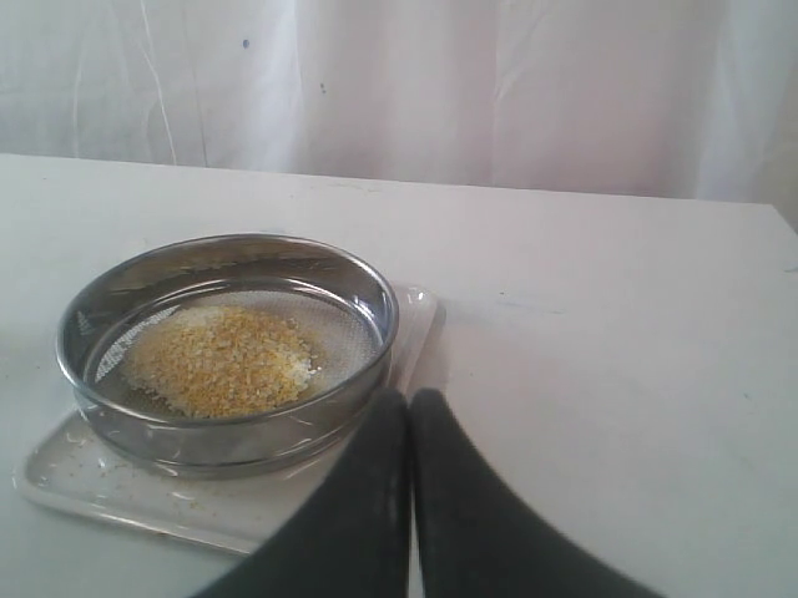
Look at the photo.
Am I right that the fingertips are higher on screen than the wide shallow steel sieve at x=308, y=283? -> no
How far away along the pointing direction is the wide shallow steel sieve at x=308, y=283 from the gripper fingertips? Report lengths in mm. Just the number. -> 336
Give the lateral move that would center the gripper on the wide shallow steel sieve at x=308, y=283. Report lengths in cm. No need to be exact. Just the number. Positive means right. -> -7
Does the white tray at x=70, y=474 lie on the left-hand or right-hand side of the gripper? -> left
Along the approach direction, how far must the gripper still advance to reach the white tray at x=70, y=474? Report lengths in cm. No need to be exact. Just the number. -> 18
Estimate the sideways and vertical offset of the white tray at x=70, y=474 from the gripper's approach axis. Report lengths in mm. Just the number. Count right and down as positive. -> (-177, 146)
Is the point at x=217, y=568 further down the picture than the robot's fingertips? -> yes
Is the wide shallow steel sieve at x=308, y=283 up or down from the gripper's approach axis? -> down
